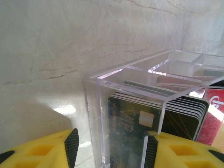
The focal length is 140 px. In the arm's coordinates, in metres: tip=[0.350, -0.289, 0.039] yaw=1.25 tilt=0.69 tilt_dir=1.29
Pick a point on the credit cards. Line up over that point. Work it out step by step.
Credit cards: at (129, 130)
Where the gripper would land: (94, 121)
Error right in the picture ≈ 0.010 m
Error up in the picture ≈ 0.005 m (measured parallel to the ground, though from here the point appears below the landing spot)
Picture right, in the arm's axes = (cos(yaw), sin(yaw)) = (cos(1.25), sin(1.25)) = (0.315, 0.949)
Picture up, in the arm's axes = (-sin(yaw), cos(yaw)) = (-0.949, 0.315)
Move = error right × picture right + error up × picture up = 0.010 × (0.315, 0.949) + 0.005 × (-0.949, 0.315) = (-0.002, 0.011) m
Target = tip + move = (0.350, -0.289) + (-0.002, 0.011) = (0.348, -0.278) m
Distance to move = √((-0.002)² + 0.011²) = 0.011 m
Already lined up (within 0.02 m)? 0.011 < 0.02, so yes
